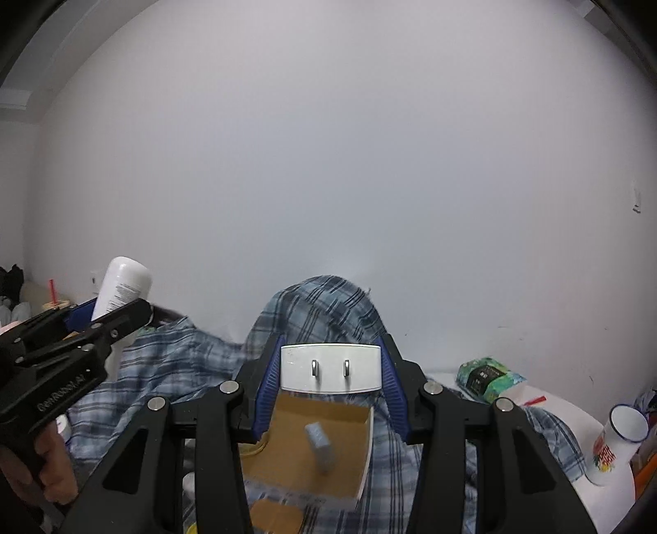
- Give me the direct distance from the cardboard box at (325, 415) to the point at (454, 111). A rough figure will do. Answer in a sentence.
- It comes to 697 millimetres.
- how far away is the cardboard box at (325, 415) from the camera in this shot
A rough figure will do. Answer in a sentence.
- It's roughly 389 millimetres from the lens.
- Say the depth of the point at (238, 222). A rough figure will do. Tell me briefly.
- 571 millimetres.
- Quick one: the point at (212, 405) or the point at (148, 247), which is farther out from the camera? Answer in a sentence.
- It's the point at (148, 247).
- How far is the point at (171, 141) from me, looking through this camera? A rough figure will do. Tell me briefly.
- Estimated at 567 millimetres.
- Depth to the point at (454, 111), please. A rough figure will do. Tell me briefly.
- About 448 millimetres from the camera.
